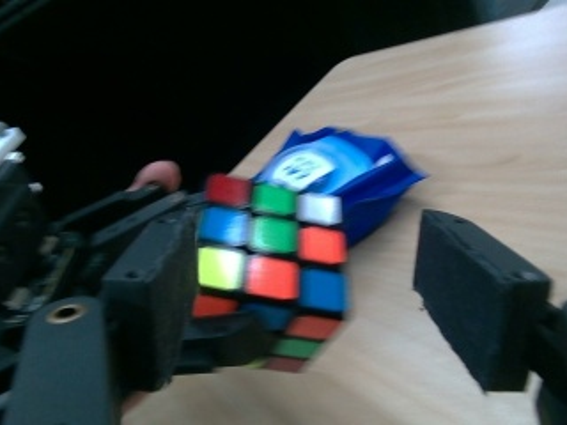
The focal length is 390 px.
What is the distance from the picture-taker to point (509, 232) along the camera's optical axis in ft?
0.837

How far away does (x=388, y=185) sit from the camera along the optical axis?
30.1cm

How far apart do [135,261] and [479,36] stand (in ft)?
1.734

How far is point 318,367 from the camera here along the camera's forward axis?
0.259 metres

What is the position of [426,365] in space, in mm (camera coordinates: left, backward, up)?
(-82, -222, -88)

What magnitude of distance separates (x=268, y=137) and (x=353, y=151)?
0.260 meters

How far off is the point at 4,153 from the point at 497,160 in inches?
12.65

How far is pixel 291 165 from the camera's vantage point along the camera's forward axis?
381mm

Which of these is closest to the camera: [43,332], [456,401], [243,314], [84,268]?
[43,332]

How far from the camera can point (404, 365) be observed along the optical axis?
228 mm

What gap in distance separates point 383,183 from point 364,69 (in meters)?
0.349

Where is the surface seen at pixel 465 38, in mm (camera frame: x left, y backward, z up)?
(-229, -488, 221)

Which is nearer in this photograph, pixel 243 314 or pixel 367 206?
pixel 243 314

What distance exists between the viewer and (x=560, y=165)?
0.890 feet

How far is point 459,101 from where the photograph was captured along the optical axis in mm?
393

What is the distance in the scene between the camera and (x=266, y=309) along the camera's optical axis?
13.6 centimetres

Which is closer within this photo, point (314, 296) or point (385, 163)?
point (314, 296)
